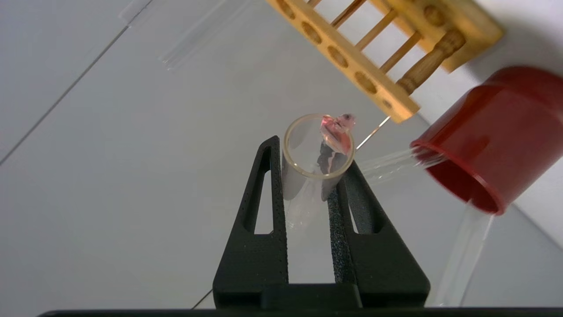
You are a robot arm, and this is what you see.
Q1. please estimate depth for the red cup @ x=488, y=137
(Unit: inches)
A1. 7.6 inches

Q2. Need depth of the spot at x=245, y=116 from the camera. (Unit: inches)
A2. 17.1 inches

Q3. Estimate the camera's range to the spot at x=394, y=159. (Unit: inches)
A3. 16.5 inches

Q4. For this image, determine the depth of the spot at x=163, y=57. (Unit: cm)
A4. 44.5 centimeters

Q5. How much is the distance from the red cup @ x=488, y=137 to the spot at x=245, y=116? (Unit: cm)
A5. 31.3 centimeters

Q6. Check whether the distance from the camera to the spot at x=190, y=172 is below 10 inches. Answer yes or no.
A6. No

